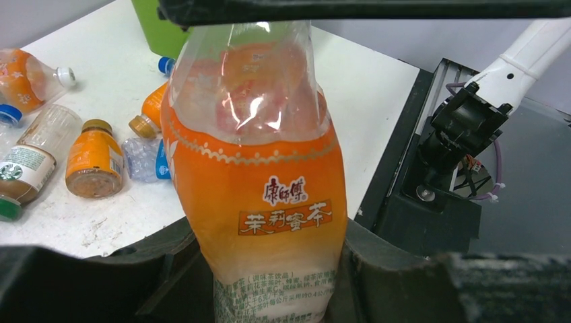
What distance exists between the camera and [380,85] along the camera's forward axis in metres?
0.604

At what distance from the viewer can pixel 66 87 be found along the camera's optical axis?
0.497m

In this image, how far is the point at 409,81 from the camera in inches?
24.45

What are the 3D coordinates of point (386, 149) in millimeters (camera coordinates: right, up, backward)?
(180, 27, -511)

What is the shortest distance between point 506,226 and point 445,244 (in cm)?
12.0

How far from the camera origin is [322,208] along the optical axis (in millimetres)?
73

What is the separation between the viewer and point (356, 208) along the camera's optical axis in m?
0.440

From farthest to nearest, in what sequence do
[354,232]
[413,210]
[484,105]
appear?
[413,210]
[484,105]
[354,232]

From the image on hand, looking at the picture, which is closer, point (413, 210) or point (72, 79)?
point (413, 210)

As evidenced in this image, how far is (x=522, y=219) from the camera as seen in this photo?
45.8 cm

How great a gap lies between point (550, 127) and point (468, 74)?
7.56 inches

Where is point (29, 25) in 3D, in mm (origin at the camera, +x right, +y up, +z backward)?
(-493, 272, -560)

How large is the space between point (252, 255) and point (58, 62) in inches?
26.13

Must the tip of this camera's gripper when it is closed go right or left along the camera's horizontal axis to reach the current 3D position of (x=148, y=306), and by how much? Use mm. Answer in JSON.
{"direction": "left", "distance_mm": 22}

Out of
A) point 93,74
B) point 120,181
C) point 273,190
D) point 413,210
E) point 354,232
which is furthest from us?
point 93,74

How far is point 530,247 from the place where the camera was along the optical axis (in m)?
0.434

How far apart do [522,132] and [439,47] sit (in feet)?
0.829

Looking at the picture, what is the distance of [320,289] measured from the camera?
0.084 meters

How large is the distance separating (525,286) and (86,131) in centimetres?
49.7

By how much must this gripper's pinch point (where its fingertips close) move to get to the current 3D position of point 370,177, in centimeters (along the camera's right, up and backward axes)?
(14.6, -0.4, -32.4)

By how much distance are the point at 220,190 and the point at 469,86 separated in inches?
16.30

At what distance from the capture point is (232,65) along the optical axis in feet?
0.244

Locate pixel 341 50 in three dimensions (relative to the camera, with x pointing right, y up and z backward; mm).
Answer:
(131, 260, -657)

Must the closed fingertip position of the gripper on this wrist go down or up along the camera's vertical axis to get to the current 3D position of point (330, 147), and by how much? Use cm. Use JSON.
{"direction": "up", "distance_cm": 2.1}

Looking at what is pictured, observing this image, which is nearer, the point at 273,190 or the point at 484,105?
the point at 273,190

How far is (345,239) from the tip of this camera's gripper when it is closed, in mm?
69

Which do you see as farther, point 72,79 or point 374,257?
point 72,79
